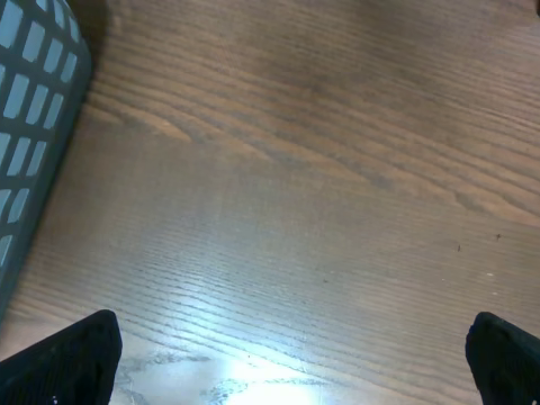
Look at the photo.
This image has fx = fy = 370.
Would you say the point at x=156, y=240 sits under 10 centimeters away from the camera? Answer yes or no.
no

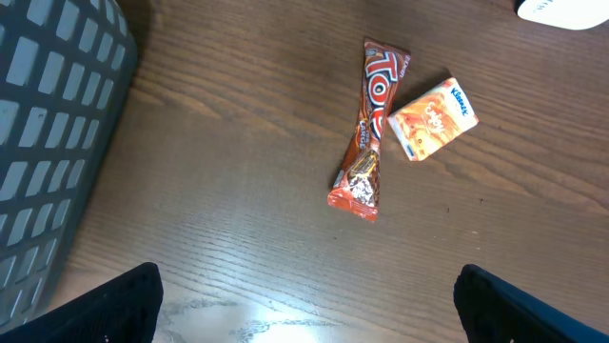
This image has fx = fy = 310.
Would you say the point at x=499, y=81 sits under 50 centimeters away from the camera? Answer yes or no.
yes

